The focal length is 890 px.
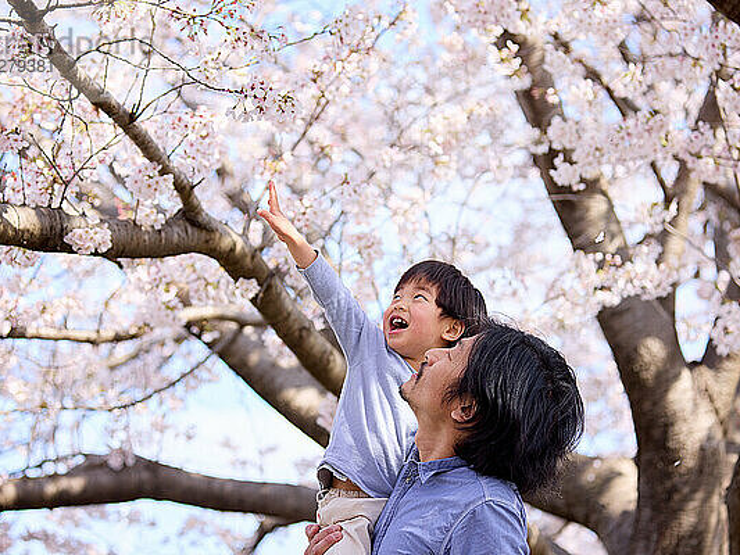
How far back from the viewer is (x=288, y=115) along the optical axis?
2752 millimetres

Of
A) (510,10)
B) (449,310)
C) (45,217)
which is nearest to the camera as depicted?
(449,310)

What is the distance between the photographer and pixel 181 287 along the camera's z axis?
455cm

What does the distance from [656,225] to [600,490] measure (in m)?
1.58

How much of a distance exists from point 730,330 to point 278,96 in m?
3.30

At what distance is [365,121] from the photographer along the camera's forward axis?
7215 millimetres

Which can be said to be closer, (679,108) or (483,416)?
(483,416)

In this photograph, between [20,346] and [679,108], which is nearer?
[20,346]

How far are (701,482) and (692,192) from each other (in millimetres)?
1685

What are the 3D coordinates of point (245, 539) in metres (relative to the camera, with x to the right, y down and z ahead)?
(-1.05, 2.19, 7.46)

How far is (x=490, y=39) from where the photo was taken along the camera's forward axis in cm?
479

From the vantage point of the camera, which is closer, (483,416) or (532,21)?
(483,416)

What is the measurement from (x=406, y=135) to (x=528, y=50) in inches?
48.1

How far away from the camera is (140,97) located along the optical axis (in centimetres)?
266

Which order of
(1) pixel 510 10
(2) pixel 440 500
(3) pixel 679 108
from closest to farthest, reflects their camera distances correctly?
1. (2) pixel 440 500
2. (1) pixel 510 10
3. (3) pixel 679 108

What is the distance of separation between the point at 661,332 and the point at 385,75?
3042 millimetres

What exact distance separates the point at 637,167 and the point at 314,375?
240cm

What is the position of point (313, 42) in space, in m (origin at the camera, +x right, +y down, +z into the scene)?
(-0.29, -1.22, 4.62)

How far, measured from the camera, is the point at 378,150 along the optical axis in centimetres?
594

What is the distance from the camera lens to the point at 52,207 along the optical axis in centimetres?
308

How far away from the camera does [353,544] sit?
6.45 ft

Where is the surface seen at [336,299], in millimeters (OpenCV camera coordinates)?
(-90, 58, 2418)

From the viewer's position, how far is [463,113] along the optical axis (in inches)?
215
